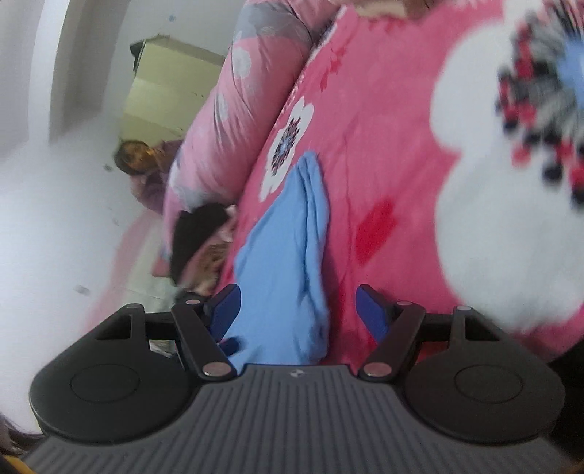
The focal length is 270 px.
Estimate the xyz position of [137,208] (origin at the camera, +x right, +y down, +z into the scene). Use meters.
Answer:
(-1.312, -0.210, 1.950)

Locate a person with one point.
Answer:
(142, 164)

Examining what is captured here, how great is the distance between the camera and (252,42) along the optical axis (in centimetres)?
64.0

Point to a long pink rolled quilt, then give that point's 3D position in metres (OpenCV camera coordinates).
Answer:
(234, 120), at (-0.182, -0.321, 0.715)

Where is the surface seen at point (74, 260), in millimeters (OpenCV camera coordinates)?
(-1552, 181, 1422)

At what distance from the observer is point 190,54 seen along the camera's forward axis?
74.49 inches

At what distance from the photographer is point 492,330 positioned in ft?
0.220

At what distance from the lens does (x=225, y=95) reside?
0.720m

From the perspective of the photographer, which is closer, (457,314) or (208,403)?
(208,403)

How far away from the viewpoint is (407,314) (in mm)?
88

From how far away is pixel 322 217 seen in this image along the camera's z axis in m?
0.266

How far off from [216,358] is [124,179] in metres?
2.587

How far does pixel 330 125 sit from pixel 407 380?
0.356 m

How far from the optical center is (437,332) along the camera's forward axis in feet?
0.268

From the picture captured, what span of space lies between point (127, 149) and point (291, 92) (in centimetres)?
102.8

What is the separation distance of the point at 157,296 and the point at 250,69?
1420 mm

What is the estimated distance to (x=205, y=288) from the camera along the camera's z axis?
2.508 ft

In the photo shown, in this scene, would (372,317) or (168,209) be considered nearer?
(372,317)

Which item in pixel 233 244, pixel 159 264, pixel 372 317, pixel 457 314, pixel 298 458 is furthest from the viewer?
pixel 159 264
